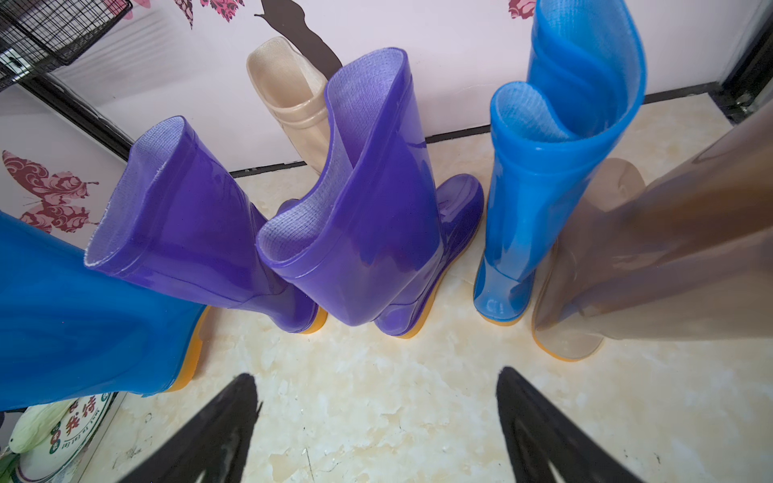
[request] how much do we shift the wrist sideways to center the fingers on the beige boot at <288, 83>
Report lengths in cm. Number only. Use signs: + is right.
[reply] -9.4
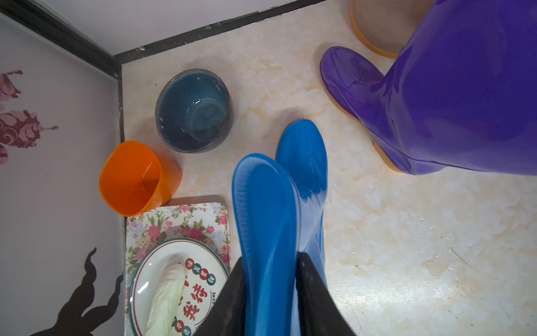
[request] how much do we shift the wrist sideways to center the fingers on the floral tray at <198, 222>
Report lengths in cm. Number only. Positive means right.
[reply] -13.9
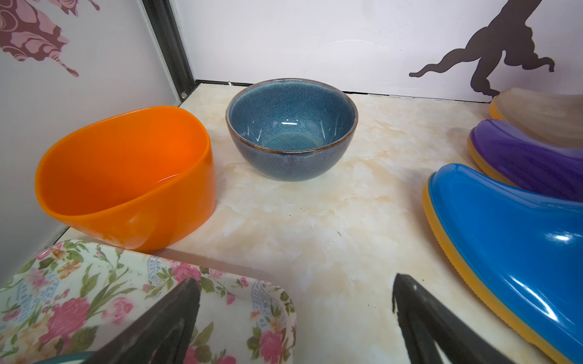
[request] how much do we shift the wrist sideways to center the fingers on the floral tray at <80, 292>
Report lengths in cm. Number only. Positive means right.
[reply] -16.5
